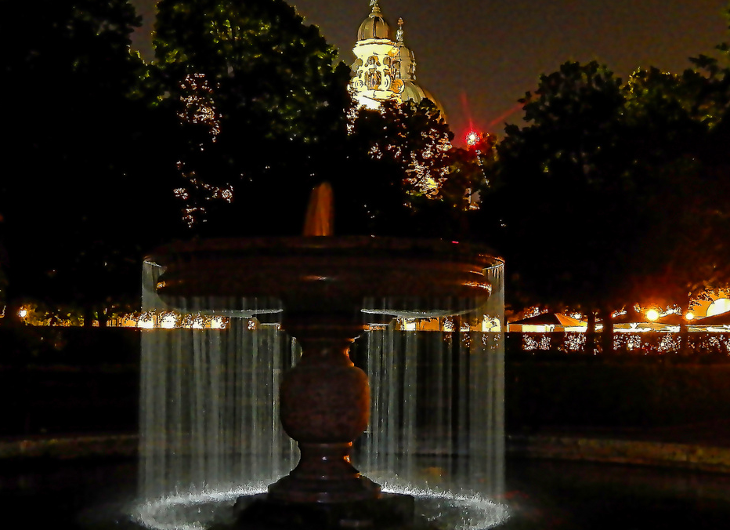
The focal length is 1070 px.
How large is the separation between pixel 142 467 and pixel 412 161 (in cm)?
2143

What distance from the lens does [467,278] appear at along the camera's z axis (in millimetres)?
8316

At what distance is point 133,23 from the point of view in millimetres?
33683

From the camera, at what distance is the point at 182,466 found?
13.1 meters

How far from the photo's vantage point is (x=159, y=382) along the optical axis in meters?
23.6

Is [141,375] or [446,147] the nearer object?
[141,375]

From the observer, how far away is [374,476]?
11945 millimetres

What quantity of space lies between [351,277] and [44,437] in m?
6.40

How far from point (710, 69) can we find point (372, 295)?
28.3 meters

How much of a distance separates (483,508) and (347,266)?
9.38 ft

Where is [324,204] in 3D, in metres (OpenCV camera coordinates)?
(-0.36, -0.54, 9.55)

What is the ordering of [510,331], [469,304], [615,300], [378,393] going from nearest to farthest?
[469,304], [378,393], [615,300], [510,331]

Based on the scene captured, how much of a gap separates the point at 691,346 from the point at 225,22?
744 inches

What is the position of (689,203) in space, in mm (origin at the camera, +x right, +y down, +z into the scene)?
(9016, -1709, 29464)

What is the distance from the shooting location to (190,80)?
34241 mm

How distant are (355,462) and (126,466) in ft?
10.5

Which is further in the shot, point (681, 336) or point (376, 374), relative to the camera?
point (681, 336)

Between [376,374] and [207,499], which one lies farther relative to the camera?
[376,374]

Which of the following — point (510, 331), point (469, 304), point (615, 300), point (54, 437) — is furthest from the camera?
point (510, 331)

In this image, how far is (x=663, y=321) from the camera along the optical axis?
2487 inches

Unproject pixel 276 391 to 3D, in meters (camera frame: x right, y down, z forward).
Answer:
(-1.81, 2.58, 21.76)

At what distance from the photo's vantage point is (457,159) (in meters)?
35.7

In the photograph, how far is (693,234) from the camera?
30118 mm
